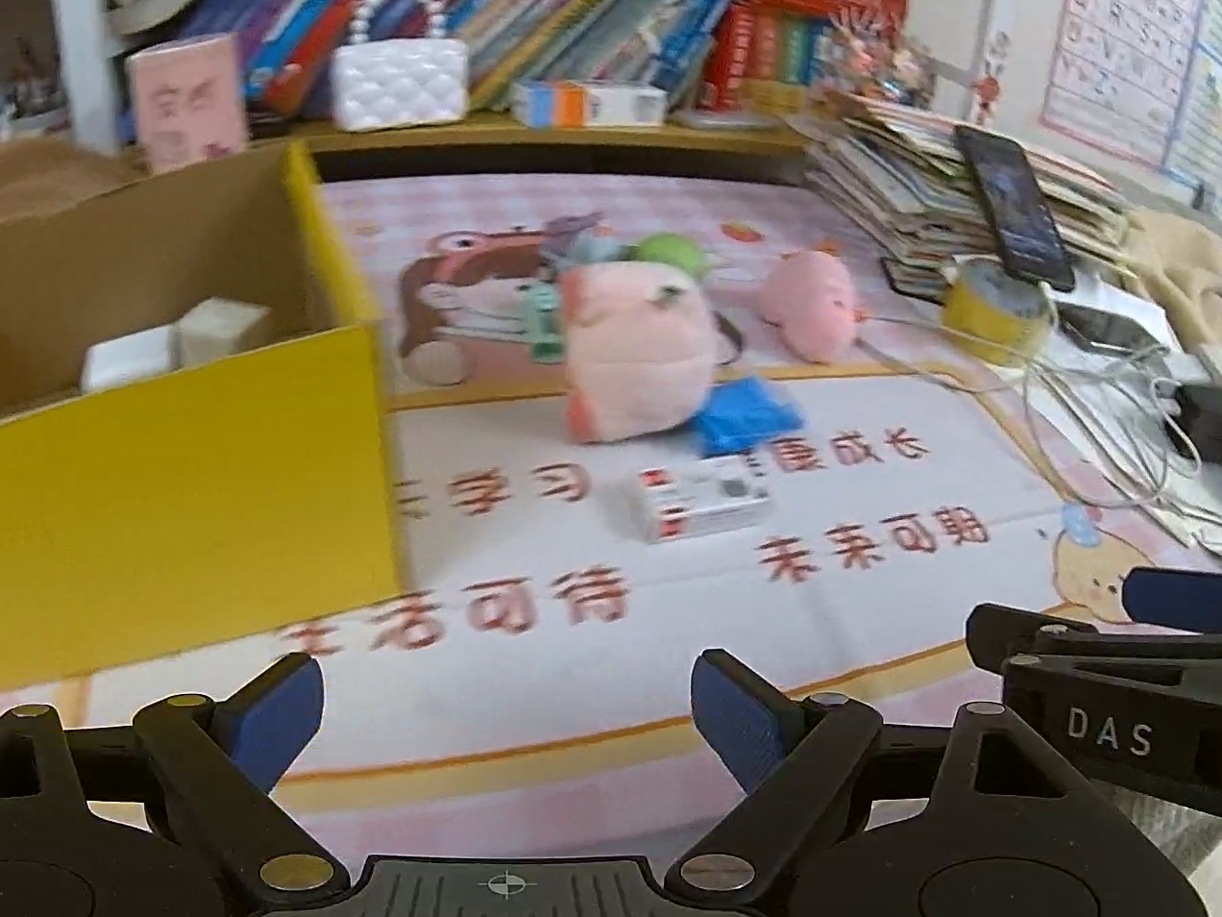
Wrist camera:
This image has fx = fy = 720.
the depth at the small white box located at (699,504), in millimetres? about 289 mm
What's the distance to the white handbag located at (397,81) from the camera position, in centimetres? about 57.4 cm
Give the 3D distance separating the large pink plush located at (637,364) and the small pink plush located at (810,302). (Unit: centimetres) about 15.9 cm
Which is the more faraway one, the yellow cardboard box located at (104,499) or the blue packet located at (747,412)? the blue packet
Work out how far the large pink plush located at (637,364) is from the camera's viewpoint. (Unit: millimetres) about 300 mm
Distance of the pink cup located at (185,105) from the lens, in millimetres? about 441 mm
